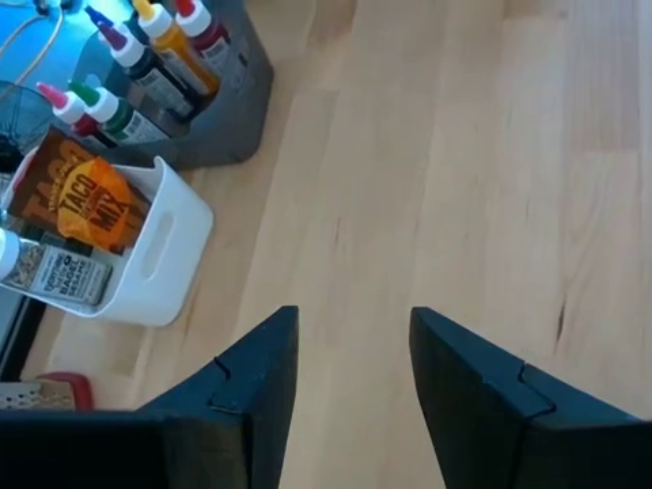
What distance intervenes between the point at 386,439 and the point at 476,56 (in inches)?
12.33

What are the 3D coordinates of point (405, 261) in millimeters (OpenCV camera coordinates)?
(60, 13, 334)

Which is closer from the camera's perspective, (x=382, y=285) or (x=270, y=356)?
(x=270, y=356)

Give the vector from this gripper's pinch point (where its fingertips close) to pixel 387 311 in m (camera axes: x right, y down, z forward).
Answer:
(0.039, 0.029, 0.215)

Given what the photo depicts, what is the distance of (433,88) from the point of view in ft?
1.24

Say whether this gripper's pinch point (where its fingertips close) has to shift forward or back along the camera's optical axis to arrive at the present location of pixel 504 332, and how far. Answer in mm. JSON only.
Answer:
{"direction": "forward", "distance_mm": 182}

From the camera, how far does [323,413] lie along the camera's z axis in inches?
12.37

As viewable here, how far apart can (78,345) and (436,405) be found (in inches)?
16.96

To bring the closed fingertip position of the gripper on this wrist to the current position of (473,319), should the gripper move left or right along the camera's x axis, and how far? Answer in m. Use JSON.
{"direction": "right", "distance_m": 0.093}

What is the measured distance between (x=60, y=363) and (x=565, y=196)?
1.527ft

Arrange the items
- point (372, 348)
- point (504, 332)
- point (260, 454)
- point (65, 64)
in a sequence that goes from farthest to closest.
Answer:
point (65, 64), point (372, 348), point (504, 332), point (260, 454)

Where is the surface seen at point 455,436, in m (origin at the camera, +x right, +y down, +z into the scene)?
(0.023, 0.034, 0.079)

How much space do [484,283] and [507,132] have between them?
4.77 inches

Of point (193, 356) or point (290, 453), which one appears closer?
point (290, 453)

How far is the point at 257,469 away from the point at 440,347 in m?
0.04

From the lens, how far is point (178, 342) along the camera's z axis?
380mm

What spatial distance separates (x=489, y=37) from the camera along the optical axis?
0.38 metres

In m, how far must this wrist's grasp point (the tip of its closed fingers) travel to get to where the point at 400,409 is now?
0.21

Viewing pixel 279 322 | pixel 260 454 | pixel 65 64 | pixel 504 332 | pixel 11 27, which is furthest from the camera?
pixel 11 27

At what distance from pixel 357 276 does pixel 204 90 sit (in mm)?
252

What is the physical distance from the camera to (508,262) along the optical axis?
1.006ft

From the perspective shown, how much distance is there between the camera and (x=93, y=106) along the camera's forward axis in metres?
0.38

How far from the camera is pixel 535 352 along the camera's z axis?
0.28m

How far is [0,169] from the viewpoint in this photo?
4.933 feet

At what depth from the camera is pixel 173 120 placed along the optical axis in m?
0.47

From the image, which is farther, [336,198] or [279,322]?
[336,198]

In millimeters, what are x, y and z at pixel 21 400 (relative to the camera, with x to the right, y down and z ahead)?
(-246, 126, 342)
